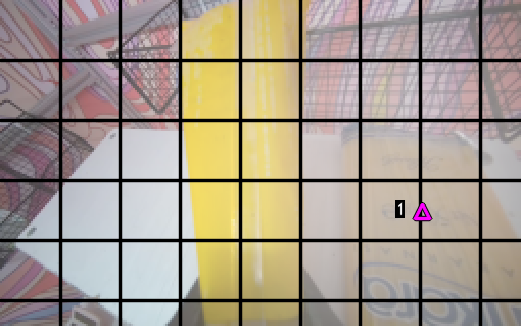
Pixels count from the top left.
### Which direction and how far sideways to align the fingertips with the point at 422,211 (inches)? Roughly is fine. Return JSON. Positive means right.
{"right_in": 4}

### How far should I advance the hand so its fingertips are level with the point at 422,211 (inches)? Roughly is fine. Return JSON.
{"answer_in": 1}

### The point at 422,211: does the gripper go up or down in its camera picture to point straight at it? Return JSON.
{"answer": "up"}

